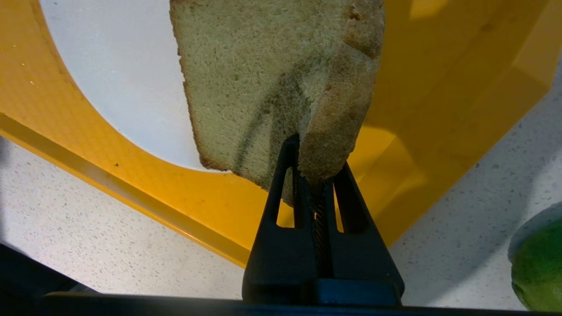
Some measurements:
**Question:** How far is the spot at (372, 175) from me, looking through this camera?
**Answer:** Approximately 19.7 cm

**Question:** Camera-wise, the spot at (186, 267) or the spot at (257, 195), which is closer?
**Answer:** The spot at (257, 195)

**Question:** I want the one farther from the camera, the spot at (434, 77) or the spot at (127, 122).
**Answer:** The spot at (127, 122)

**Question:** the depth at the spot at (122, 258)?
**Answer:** Approximately 30.7 cm

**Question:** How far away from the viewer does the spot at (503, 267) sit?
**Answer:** Approximately 20.3 cm

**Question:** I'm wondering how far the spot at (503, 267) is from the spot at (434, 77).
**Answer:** Approximately 14.9 cm

